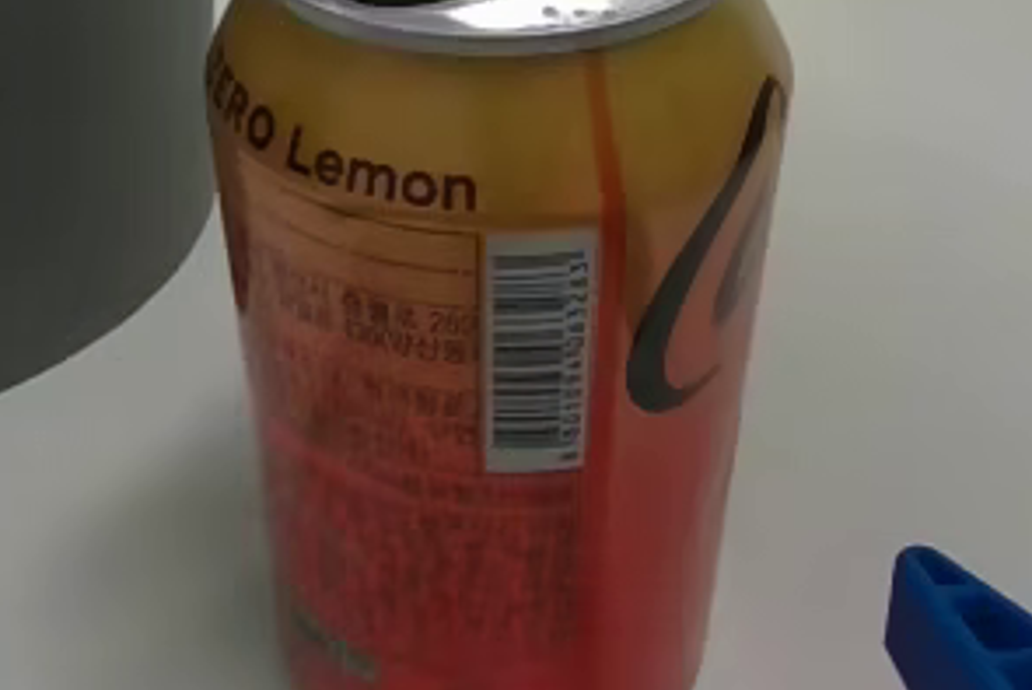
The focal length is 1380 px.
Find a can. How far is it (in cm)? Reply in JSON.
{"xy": [498, 197], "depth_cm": 13.1}
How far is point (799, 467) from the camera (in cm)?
24.6
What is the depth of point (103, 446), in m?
0.26
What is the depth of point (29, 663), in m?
0.22
